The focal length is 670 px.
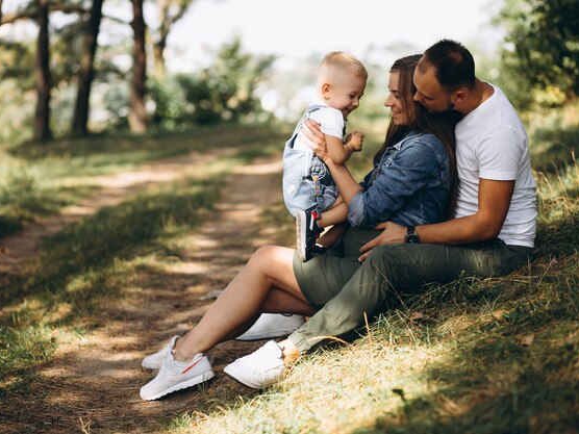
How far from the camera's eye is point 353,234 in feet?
12.1

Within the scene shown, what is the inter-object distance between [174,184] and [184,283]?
4.21m

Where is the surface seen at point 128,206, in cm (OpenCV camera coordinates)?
(-197, -13, 819)

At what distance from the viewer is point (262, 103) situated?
1062 inches

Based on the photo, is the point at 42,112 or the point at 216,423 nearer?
the point at 216,423

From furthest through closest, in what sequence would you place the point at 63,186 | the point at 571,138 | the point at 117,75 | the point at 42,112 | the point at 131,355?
1. the point at 117,75
2. the point at 42,112
3. the point at 63,186
4. the point at 571,138
5. the point at 131,355

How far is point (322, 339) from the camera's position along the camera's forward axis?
11.0 ft

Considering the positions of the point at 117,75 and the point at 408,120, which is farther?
the point at 117,75

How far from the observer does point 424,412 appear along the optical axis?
2497 mm

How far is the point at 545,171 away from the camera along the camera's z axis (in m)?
6.43

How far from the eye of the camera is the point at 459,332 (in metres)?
3.20

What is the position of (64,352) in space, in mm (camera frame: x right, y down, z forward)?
(-1423, 854, 4218)

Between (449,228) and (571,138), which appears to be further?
(571,138)

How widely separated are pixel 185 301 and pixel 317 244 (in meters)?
1.77

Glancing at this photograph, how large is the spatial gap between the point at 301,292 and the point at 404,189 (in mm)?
768

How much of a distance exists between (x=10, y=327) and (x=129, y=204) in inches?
152

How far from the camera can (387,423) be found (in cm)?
250

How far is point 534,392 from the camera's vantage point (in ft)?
8.00

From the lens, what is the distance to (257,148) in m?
13.8

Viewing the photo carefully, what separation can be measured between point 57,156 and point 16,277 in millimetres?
7600

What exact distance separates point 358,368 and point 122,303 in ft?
8.37

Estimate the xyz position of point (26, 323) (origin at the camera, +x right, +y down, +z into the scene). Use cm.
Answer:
(-186, 75, 472)

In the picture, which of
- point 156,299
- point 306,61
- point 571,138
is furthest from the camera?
point 306,61
